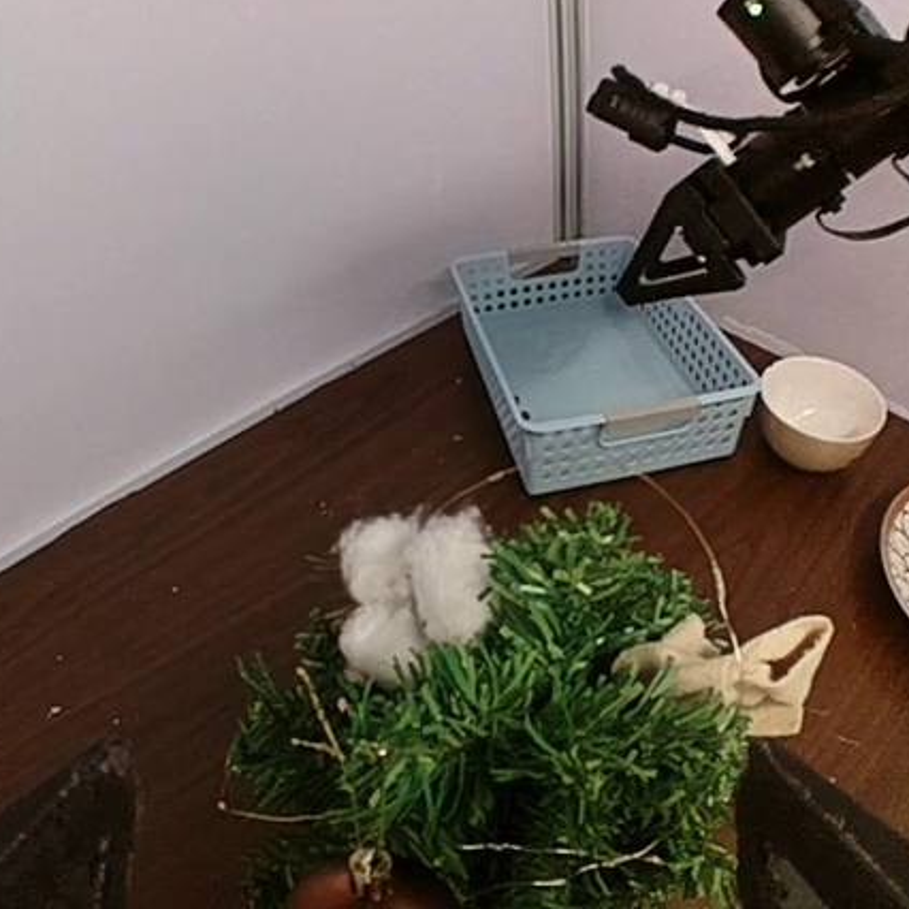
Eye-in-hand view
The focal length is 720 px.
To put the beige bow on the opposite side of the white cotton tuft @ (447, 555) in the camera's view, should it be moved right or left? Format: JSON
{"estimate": "left"}
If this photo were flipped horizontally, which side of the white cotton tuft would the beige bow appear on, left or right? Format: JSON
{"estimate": "left"}
